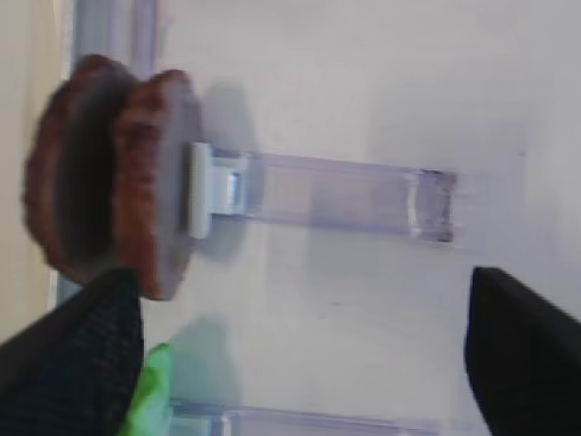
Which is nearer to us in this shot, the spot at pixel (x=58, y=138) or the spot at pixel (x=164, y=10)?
spot at pixel (x=58, y=138)
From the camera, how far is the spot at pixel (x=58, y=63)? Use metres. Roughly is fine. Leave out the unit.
0.28
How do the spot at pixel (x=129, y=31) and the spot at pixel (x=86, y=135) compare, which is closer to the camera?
spot at pixel (x=86, y=135)
